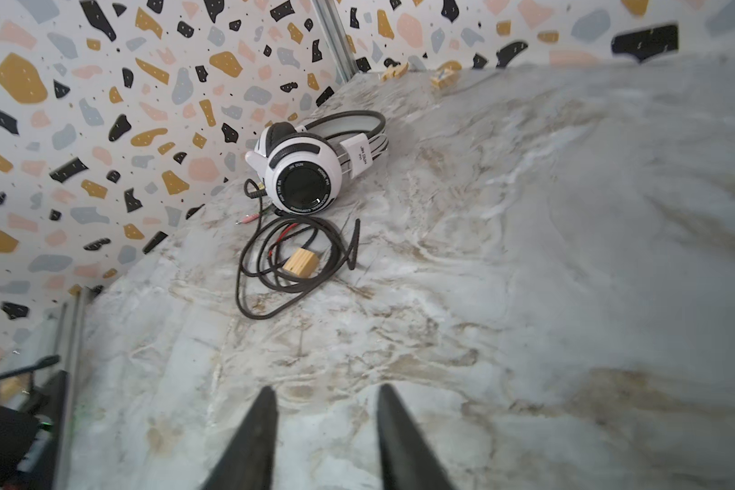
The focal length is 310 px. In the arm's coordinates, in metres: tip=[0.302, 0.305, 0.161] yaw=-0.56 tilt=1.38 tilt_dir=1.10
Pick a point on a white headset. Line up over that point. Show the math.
White headset: at (303, 169)
Going straight down, the gripper lands: below the picture
Error right in the picture ≈ -0.056 m
Error up in the picture ≈ 0.278 m
Picture right, in the arm's axes = (cos(yaw), sin(yaw)) = (cos(-0.56), sin(-0.56)) = (0.847, -0.531)
Picture up, in the arm's axes = (-sin(yaw), cos(yaw)) = (0.531, 0.847)
Move = error right × picture right + error up × picture up = -0.056 × (0.847, -0.531) + 0.278 × (0.531, 0.847) = (0.100, 0.265) m
New position = tip + move = (0.302, 0.305) + (0.100, 0.265) = (0.402, 0.570) m
Length of the move = √(0.100² + 0.265²) = 0.283 m
Already lined up (within 0.02 m)? 0.283 ≥ 0.02, so no
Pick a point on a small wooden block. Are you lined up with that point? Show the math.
Small wooden block: at (300, 262)
Going straight down, the gripper lands: below the picture
Error right in the picture ≈ -0.087 m
Error up in the picture ≈ 0.203 m
Picture right, in the arm's axes = (cos(yaw), sin(yaw)) = (cos(-0.56), sin(-0.56)) = (0.847, -0.531)
Picture up, in the arm's axes = (-sin(yaw), cos(yaw)) = (0.531, 0.847)
Move = error right × picture right + error up × picture up = -0.087 × (0.847, -0.531) + 0.203 × (0.531, 0.847) = (0.034, 0.218) m
New position = tip + move = (0.302, 0.305) + (0.034, 0.218) = (0.336, 0.523) m
Length of the move = √(0.034² + 0.218²) = 0.221 m
Lined up (within 0.02 m)? 0.221 ≥ 0.02, so no
